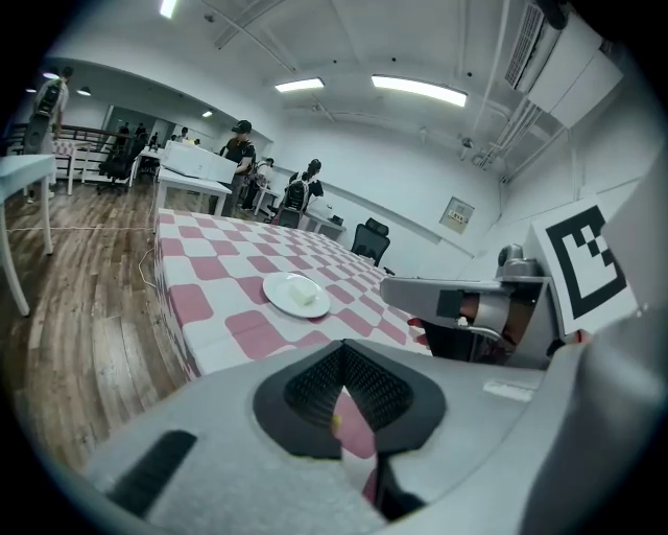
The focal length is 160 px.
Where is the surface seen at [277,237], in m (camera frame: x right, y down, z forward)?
(-0.252, -0.116, 0.631)

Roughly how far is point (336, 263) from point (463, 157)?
330.5 cm

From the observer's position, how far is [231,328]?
18.9cm

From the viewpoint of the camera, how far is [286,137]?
3.75 metres

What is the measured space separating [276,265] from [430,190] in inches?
122.12

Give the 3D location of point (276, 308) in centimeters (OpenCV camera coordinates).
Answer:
(-11.2, 8.0, 27.3)

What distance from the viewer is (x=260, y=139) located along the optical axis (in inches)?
148.77

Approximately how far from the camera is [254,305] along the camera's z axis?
0.25 metres

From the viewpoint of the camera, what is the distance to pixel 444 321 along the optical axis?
97mm

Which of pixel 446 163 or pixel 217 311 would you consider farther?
pixel 446 163

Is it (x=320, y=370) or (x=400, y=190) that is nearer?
(x=320, y=370)

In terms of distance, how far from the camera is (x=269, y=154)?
404.6 centimetres

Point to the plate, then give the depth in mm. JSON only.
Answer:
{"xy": [280, 296], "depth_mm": 302}

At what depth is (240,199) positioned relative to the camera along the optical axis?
3909 mm

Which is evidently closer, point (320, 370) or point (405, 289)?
point (320, 370)

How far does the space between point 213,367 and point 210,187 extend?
1.41 meters

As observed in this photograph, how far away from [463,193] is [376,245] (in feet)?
6.56

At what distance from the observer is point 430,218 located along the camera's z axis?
99.67 inches
